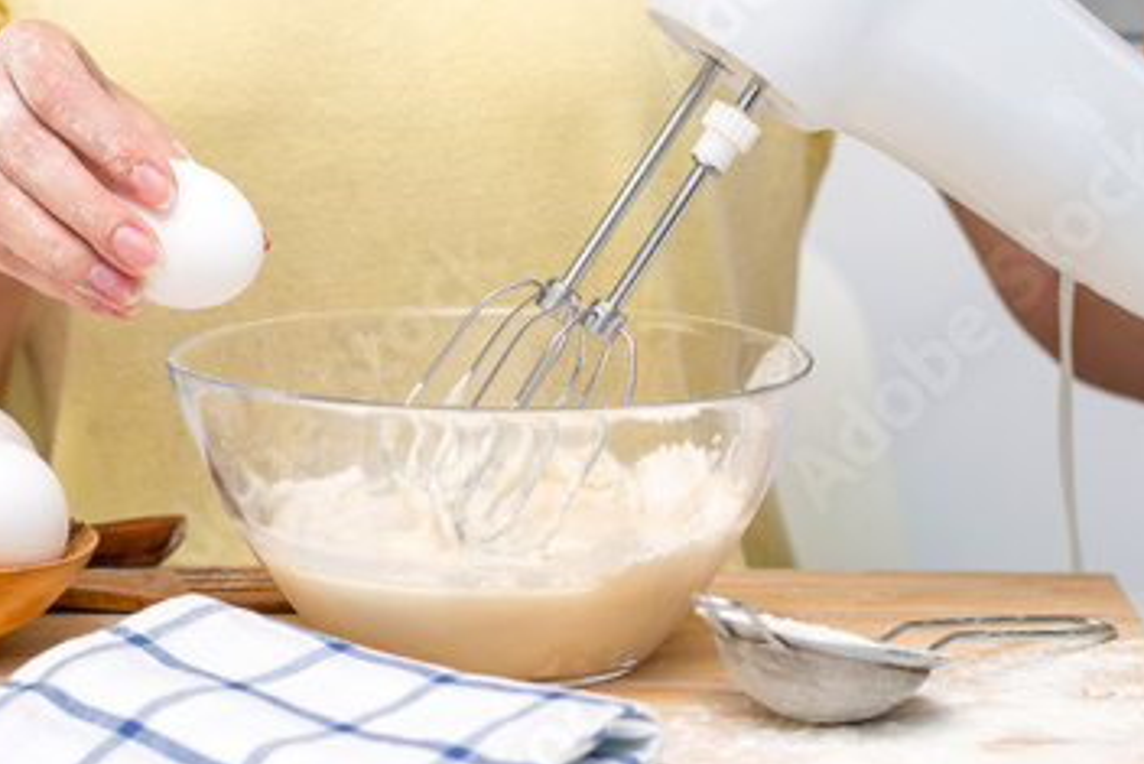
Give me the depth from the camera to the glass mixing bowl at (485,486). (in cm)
approximately 107 centimetres
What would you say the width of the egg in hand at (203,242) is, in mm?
approximately 42 millimetres
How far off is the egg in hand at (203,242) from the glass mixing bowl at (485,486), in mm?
approximately 140 millimetres
